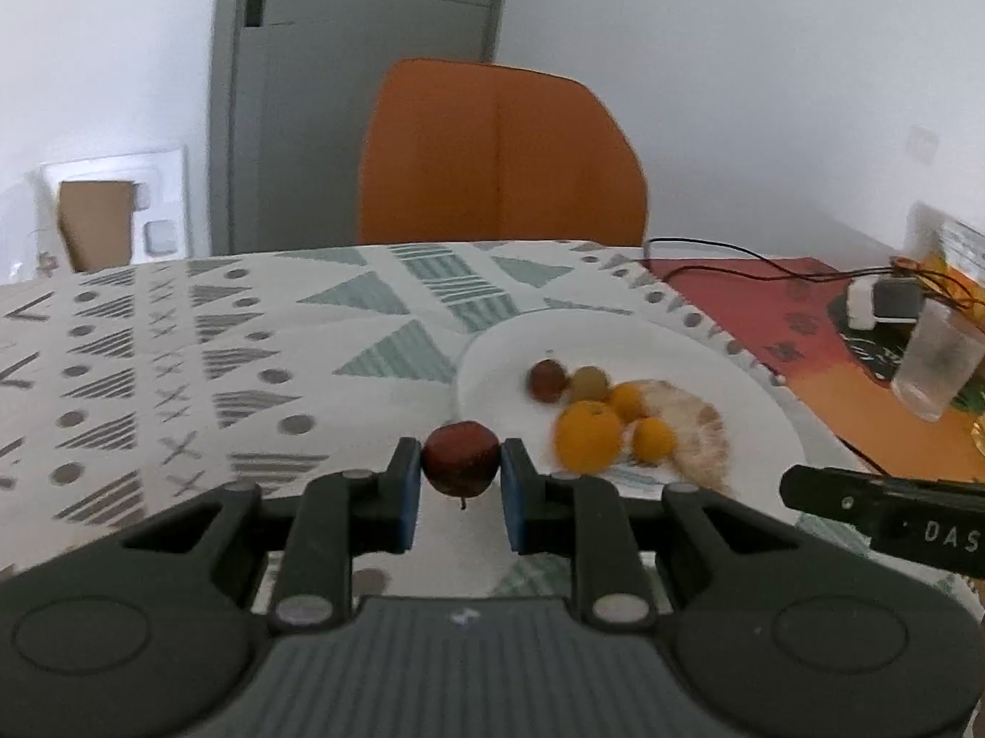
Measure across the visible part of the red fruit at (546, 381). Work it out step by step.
Actual size ≈ 2.7 cm
Edges: (533, 399), (560, 363)
Apparent size = √((560 − 533)² + (399 − 363)²) = 45 px
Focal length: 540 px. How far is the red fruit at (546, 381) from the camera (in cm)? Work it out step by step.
Depth = focal length × actual size / apparent size = 540 × 2.7 / 45 = 32.4 cm
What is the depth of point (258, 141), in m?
1.471
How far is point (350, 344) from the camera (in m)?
0.349
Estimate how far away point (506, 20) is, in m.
1.553
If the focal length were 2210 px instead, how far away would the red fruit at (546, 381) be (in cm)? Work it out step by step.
Depth = focal length × actual size / apparent size = 2210 × 2.7 / 45 = 132.6 cm
